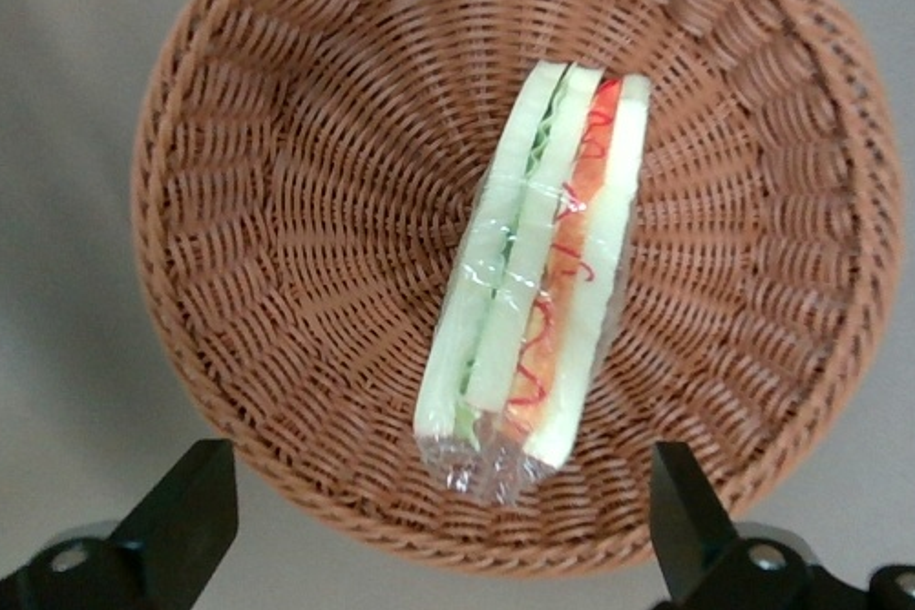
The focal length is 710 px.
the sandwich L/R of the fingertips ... Right
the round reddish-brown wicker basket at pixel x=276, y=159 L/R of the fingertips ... Left
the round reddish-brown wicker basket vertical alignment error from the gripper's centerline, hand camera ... 55 mm up
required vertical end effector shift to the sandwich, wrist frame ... 25 mm up
